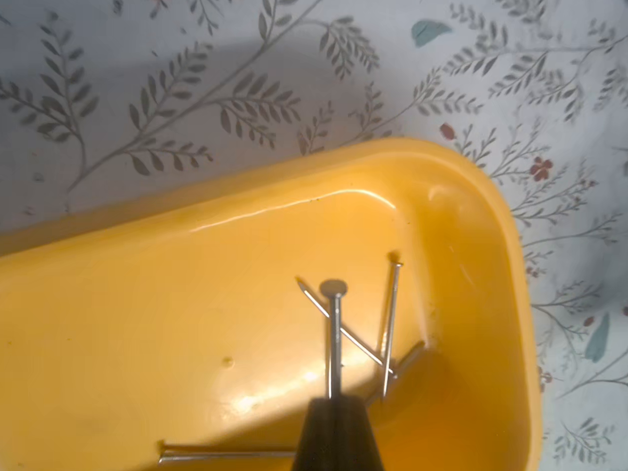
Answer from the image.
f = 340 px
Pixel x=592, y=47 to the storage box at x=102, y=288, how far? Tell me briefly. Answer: 0.280 metres or so.
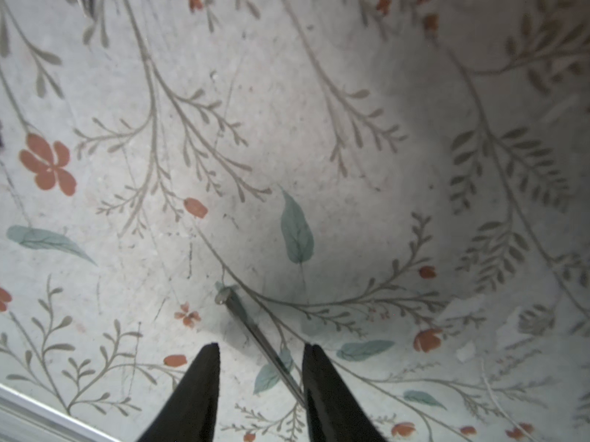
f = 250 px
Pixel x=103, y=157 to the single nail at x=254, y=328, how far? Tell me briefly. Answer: 0.082 metres or so.
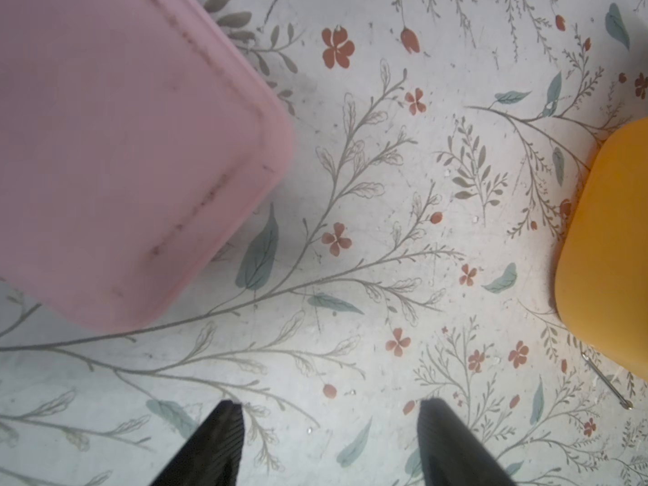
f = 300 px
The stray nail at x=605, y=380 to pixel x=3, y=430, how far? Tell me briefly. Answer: 0.346 metres or so.
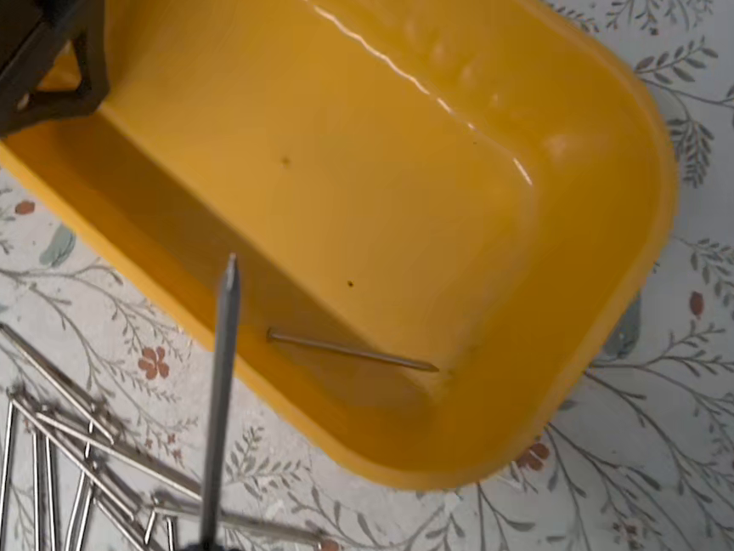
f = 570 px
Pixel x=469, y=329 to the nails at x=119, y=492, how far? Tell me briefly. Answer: 0.166 metres or so.
